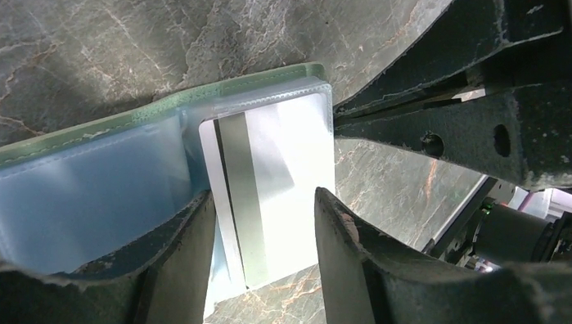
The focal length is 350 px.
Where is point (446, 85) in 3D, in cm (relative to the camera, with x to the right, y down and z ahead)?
(5.0, -2.4, 11.2)

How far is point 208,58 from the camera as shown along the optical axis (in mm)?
140

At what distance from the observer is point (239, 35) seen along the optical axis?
147mm

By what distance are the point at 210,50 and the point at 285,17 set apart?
0.136 ft

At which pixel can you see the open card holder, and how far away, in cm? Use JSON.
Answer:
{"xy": [243, 88], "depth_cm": 15.5}

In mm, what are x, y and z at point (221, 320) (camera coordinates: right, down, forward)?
(-35, 84, 189)

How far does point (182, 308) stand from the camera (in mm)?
89

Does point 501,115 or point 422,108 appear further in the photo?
point 422,108

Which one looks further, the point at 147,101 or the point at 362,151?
the point at 362,151

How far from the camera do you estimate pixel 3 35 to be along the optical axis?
0.095 metres

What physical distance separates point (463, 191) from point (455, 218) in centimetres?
3.0

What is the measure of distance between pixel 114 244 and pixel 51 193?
0.029 m

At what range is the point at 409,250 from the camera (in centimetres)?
8.4

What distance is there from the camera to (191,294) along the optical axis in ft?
0.322

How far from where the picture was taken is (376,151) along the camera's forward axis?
0.241 m

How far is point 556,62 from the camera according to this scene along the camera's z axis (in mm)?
82

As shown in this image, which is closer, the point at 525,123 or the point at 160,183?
the point at 525,123
